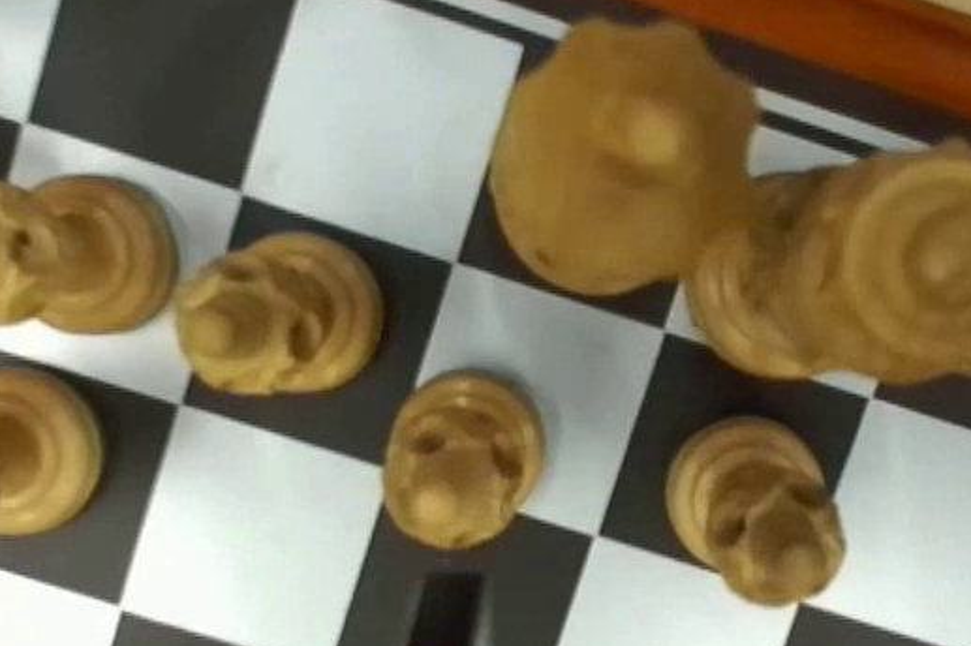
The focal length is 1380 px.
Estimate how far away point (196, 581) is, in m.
0.254
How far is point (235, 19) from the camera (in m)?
0.240
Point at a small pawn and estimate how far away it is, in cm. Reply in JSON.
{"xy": [461, 459], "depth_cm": 21.6}
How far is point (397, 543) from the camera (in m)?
0.254
